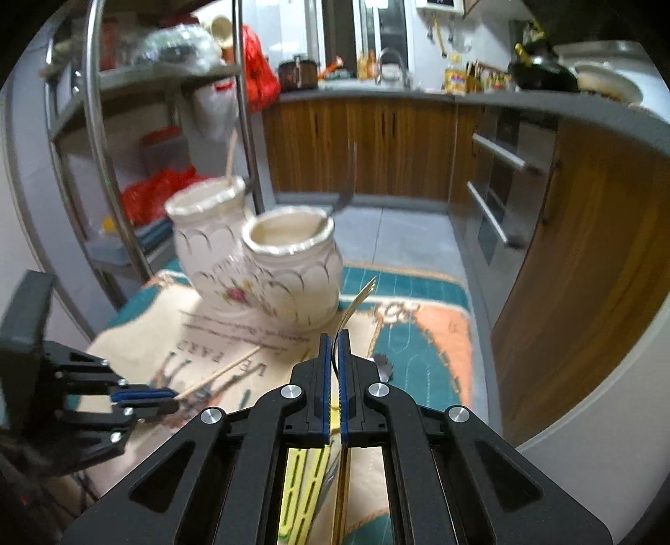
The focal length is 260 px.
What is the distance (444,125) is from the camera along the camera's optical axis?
1.20m

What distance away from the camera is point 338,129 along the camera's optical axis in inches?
53.66

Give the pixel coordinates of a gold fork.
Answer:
[351, 304]

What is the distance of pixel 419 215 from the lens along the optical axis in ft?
5.11

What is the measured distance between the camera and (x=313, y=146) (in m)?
1.47

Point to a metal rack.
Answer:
[96, 138]

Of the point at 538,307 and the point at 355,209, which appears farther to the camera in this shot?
the point at 355,209

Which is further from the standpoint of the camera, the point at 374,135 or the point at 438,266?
the point at 374,135

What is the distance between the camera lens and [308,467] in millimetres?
144

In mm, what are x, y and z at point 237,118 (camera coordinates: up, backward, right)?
(743, -977, -460)

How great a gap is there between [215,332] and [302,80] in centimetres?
168.1

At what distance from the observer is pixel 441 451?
0.06 metres

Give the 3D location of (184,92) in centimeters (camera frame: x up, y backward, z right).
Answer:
(72.0, -67.9, -58.7)

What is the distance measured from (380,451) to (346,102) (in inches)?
62.08

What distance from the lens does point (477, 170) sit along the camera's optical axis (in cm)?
89.9

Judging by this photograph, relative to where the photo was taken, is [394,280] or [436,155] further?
[436,155]

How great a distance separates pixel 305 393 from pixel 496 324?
763 mm

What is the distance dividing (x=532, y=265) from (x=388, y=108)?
120.5cm

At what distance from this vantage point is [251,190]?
83.1 centimetres
